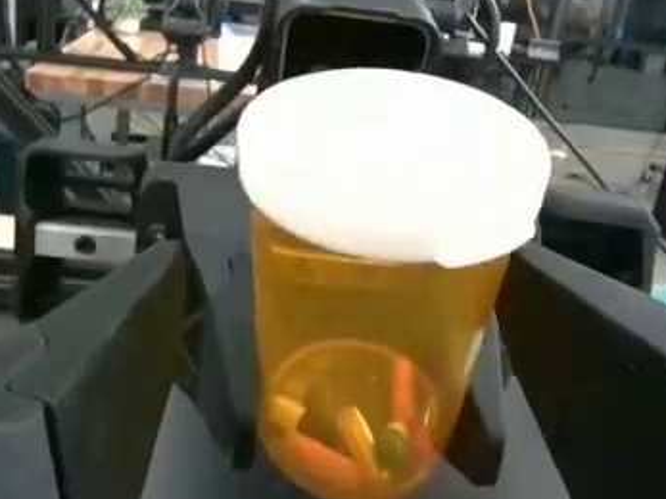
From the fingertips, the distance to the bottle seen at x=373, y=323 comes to 2.4 centimetres.
